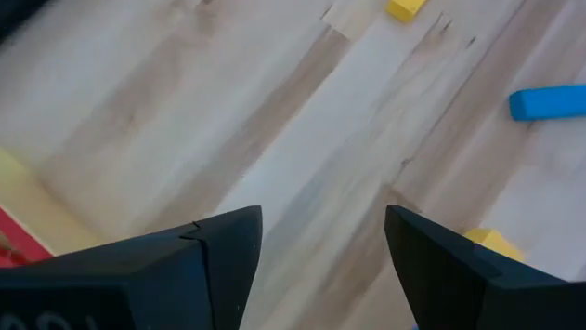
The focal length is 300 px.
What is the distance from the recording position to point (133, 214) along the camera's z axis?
0.770ft

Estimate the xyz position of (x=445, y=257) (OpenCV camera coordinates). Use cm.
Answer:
(3.6, 2.2, 6.9)

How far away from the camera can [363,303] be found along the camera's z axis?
0.752 feet

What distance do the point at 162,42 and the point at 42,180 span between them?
5.82 inches

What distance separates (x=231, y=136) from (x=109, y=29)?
144 millimetres

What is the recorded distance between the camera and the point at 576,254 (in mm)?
242

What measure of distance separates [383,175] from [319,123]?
68 mm

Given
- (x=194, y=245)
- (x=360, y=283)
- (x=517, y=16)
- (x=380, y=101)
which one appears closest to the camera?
(x=194, y=245)

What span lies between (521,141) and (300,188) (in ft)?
0.65

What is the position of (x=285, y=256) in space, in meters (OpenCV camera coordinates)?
(-0.006, 0.071, 0.233)

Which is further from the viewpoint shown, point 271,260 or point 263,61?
point 263,61

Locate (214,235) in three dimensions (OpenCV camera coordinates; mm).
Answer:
(-18, 17, 70)

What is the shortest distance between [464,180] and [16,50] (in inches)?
15.46

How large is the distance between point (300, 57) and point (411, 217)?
0.21 m

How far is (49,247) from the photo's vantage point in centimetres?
18.4

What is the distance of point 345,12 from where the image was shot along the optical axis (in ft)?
0.90

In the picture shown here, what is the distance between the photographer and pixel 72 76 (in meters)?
0.25

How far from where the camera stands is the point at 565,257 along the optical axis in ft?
0.79

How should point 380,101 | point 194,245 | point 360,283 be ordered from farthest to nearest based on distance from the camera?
1. point 380,101
2. point 360,283
3. point 194,245

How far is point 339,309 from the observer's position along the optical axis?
228 millimetres

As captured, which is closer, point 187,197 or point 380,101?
point 187,197

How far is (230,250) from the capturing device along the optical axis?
7.5 cm

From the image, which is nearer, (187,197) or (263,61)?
(187,197)
